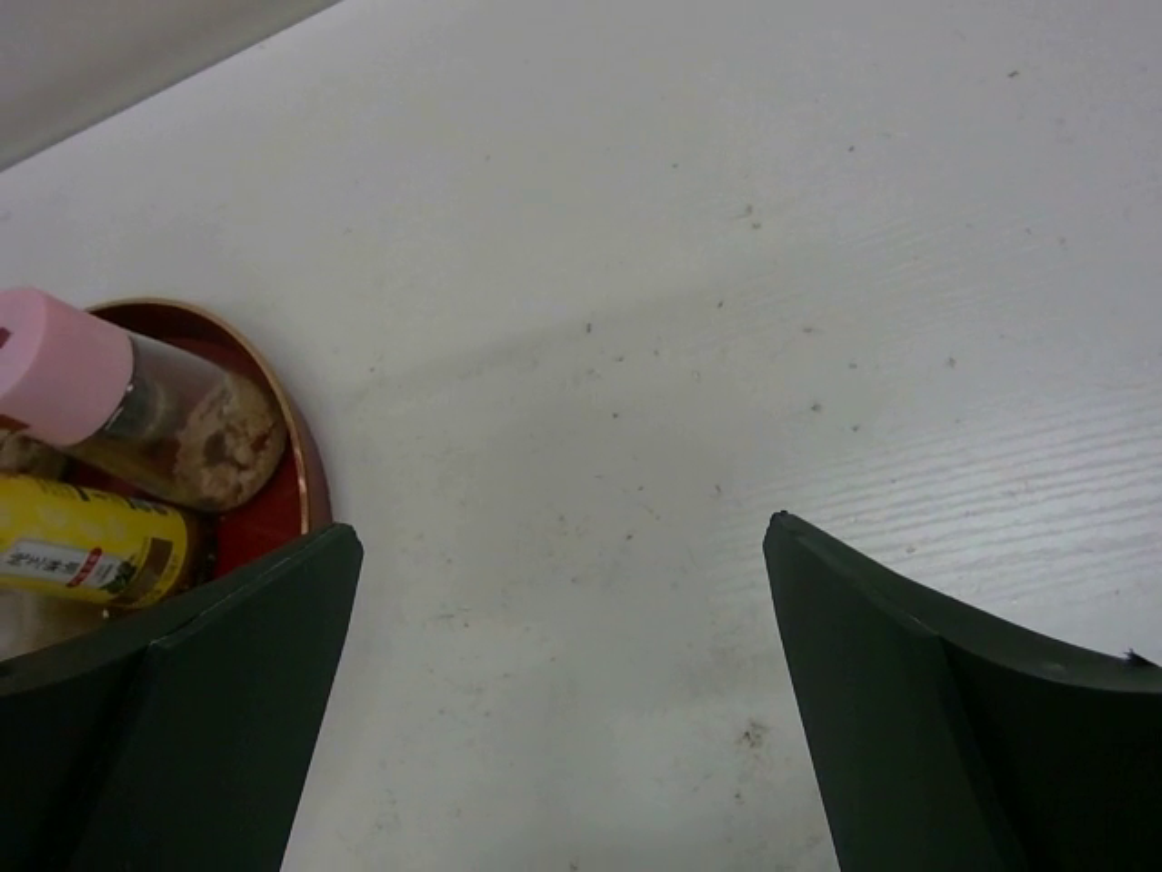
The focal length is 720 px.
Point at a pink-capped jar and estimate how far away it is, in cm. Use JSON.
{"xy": [131, 404], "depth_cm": 25.5}
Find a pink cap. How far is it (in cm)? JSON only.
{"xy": [66, 362], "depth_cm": 23.3}
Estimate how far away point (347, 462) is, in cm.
30.8
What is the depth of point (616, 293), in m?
0.289
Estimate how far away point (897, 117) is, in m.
0.271
